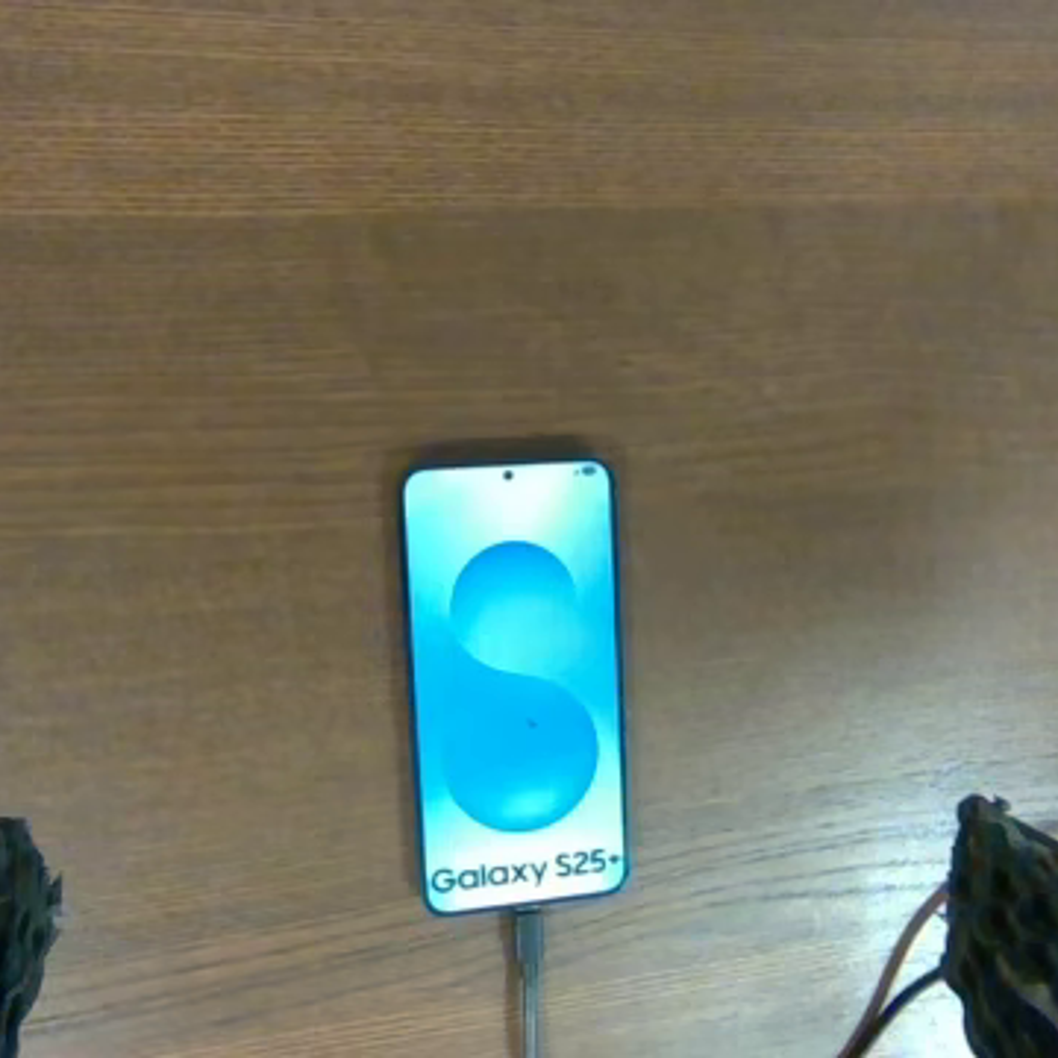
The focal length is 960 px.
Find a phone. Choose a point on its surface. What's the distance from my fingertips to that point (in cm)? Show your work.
Where the fingertips would meet: pixel (494, 868), depth ≈ 9.5 cm
Phone: pixel (512, 562), depth ≈ 32.8 cm
Forward = object depth − fingertip depth = 32.8 − 9.5 = 23.3 cm
Right of the fingertips ≈ 0.4 cm
Down from the fingertips ≈ -2.3 cm
Distance = √(forward² + right² + down²) = √(23.3² + 0.4² + (-2.3)²) = 23.4 cm
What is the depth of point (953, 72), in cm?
35.9
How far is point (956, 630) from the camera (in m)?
0.376
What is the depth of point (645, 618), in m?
0.349
